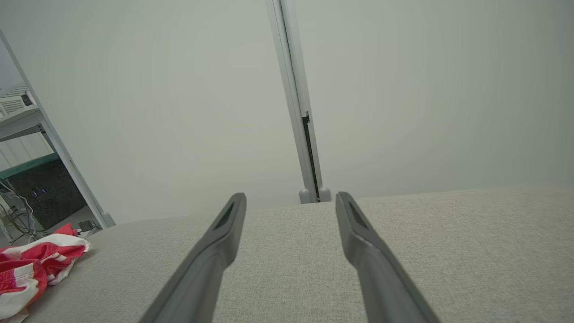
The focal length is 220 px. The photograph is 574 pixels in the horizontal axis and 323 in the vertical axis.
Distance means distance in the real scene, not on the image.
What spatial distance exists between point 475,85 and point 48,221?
7.296 ft

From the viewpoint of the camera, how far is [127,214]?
3.195 feet

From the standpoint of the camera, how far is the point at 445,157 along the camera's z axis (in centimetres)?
64.4

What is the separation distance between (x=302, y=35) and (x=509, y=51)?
20.46 inches

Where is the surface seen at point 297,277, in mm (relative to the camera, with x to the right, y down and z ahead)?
(15, 139, 263)

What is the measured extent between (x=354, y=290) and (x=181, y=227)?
363 mm

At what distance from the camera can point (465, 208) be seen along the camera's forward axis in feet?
1.089

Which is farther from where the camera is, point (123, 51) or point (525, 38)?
point (123, 51)

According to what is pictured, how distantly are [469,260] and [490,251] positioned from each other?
0.032 metres

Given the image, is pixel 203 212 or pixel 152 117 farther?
pixel 203 212

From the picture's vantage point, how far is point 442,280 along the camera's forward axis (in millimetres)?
224

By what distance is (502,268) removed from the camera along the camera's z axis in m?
0.221

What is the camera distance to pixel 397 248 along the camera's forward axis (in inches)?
10.89

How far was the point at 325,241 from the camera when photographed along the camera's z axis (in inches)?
12.44

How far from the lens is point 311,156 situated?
0.741 m

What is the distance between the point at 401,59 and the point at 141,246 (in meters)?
0.740

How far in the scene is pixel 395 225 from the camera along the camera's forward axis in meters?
0.322

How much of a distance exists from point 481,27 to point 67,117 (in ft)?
4.546

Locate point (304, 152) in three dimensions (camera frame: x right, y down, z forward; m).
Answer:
(0.061, -0.028, 0.729)

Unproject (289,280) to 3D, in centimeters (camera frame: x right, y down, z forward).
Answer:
(0.5, 14.2, 26.1)

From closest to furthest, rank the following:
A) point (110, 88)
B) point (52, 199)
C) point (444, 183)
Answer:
point (444, 183) → point (110, 88) → point (52, 199)

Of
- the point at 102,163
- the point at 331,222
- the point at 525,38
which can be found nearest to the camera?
the point at 331,222

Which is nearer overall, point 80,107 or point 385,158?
point 385,158
